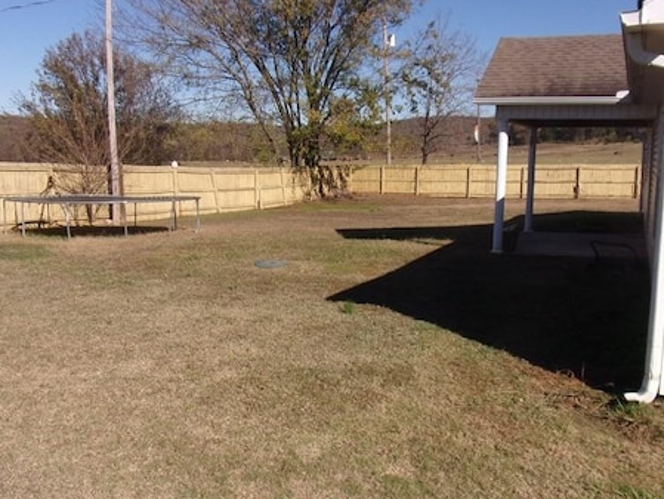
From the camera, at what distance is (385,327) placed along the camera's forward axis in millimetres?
6255

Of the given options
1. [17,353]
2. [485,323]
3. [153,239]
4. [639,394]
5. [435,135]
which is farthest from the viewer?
[435,135]

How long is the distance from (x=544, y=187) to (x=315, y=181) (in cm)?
1007

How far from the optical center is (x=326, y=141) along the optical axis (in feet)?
88.3

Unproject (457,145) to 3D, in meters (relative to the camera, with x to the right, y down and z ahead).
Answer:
(10.39, -8.54, 51.49)

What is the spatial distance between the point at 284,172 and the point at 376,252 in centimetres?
1461

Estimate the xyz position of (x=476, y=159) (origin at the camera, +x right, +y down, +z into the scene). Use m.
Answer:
(10.85, -6.75, 46.64)

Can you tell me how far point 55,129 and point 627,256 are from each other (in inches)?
610

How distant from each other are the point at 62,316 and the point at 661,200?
5849 millimetres

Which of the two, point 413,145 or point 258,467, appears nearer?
point 258,467

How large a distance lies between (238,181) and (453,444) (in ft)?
64.8

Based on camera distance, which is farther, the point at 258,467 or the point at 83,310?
the point at 83,310

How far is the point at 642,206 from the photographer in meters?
14.5

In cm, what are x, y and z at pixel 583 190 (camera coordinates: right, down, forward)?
(1085, -255, 2680)

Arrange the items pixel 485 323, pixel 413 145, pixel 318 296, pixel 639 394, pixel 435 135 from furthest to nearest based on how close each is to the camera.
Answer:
pixel 435 135 > pixel 413 145 > pixel 318 296 > pixel 485 323 > pixel 639 394

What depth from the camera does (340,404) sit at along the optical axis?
167 inches

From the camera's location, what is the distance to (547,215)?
19.2 m

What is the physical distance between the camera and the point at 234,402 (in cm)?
432

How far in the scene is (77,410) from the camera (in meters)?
4.19

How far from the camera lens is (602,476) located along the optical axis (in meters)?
3.27

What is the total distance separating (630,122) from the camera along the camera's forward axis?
12.3 metres

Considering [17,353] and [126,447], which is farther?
[17,353]

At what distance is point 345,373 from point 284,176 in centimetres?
2117
